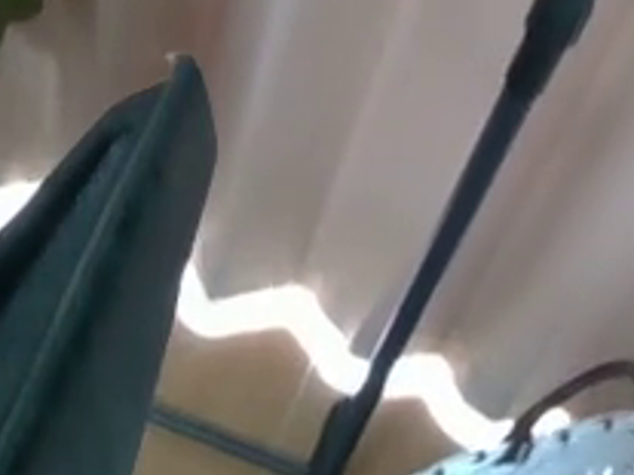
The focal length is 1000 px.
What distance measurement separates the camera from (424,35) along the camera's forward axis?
0.915m

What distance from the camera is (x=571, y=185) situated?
3.351ft

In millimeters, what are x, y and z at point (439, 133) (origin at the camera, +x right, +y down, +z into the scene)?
(120, -104, 1002)

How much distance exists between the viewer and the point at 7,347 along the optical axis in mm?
140

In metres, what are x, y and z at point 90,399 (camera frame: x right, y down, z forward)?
(-0.030, 0.021, 0.147)

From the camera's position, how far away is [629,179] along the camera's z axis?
992 mm

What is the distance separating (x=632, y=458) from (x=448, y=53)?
1.304 feet

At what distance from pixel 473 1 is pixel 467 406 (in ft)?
2.047

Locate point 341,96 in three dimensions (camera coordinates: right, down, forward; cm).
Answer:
(2.4, -14.0, 100.6)

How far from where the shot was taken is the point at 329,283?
1.243 metres

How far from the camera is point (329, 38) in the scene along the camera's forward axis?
37.50 inches

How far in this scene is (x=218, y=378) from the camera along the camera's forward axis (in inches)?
48.87

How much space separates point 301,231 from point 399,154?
19.5 cm

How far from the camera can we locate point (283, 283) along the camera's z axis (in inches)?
49.81

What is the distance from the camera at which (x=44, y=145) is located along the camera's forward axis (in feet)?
4.003
